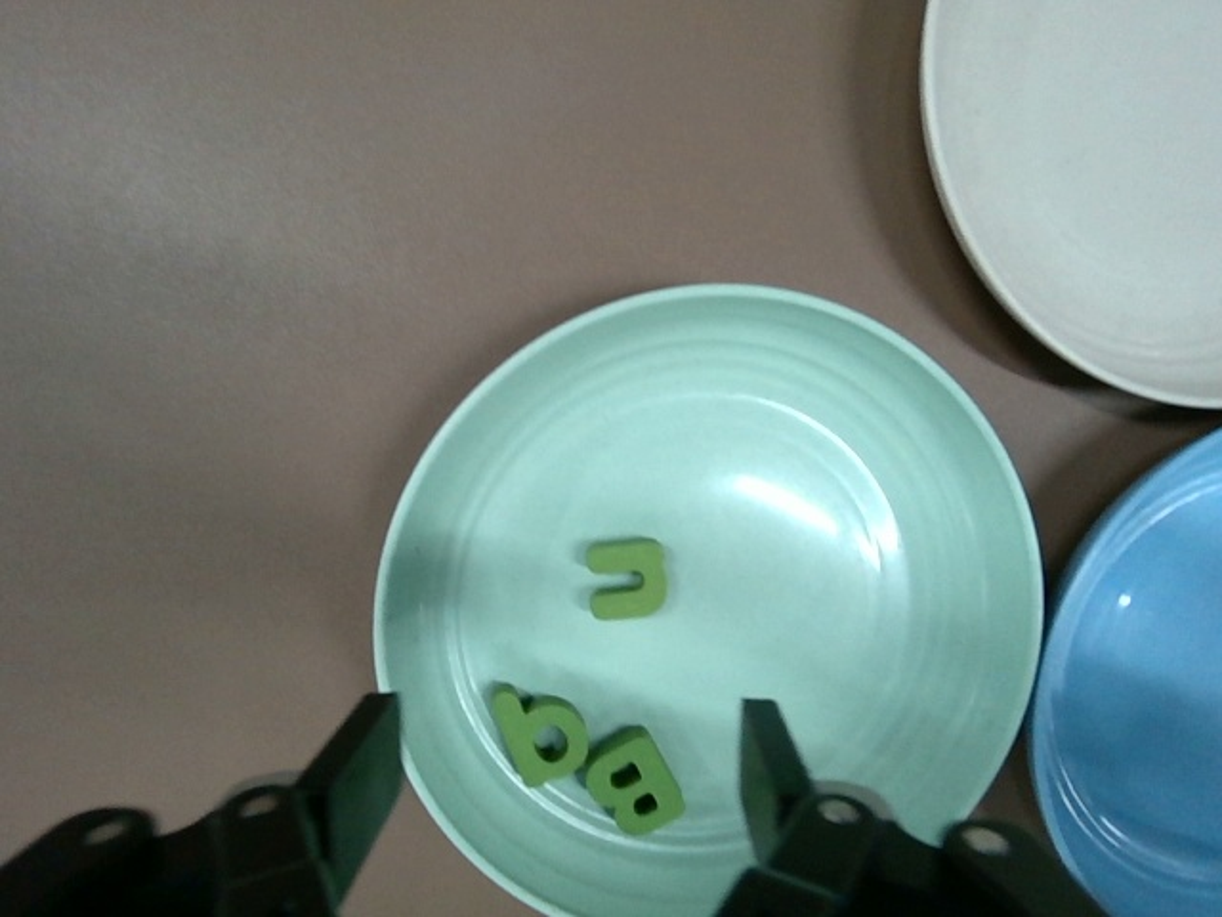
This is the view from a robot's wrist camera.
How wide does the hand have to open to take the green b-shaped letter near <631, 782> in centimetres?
2.4

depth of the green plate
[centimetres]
23.7

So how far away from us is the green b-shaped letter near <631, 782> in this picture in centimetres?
23.3

